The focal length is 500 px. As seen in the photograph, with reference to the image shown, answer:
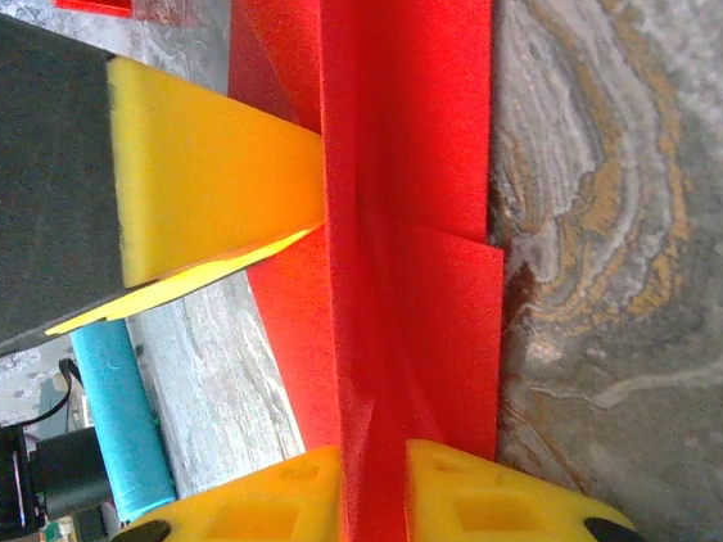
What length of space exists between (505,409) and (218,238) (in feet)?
0.18

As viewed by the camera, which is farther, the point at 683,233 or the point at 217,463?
the point at 217,463

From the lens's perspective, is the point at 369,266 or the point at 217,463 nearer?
the point at 369,266

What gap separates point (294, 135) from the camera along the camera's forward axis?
8.9cm

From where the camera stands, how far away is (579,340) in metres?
0.07

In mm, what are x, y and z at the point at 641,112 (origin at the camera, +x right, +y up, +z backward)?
(34, 19, -59)

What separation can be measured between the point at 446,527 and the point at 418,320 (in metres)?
0.04

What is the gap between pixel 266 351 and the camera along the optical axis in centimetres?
16.2

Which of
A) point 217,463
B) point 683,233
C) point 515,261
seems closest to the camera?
point 683,233

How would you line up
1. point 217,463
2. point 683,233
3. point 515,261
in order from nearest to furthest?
1. point 683,233
2. point 515,261
3. point 217,463

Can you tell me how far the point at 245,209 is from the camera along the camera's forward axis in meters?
0.09

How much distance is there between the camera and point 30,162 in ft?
0.25

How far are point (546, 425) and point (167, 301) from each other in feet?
0.32

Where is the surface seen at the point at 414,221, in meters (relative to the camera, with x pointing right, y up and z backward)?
(0.009, 0.009, -0.088)

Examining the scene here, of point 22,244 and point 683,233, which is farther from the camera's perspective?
point 22,244

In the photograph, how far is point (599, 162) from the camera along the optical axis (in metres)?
0.06

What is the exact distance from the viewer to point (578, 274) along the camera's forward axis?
0.225ft

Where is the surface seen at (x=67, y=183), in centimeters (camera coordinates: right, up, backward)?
(-4.5, 1.3, -7.7)

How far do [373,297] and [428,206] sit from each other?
0.02m

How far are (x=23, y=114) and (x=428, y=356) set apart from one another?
7.5 cm

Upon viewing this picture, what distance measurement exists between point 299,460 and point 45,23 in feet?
1.95

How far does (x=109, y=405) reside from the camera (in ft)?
1.02

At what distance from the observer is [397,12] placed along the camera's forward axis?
84mm
